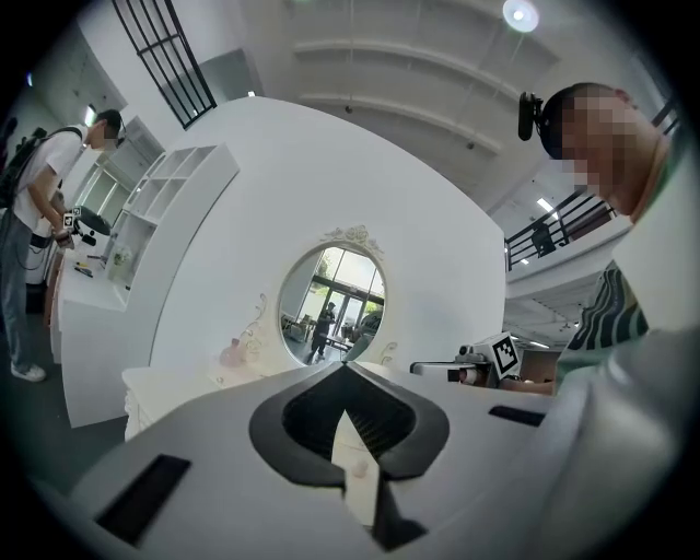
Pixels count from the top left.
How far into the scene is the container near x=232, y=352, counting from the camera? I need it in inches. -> 21.1 inches.
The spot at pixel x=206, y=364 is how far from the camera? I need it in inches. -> 22.3 inches.
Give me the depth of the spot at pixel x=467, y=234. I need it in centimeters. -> 82.7 centimeters.
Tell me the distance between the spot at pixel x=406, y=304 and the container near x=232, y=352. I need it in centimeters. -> 74.1 centimeters.
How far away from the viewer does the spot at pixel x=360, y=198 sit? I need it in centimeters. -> 84.8 centimeters.
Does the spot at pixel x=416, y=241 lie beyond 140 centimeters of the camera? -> No.
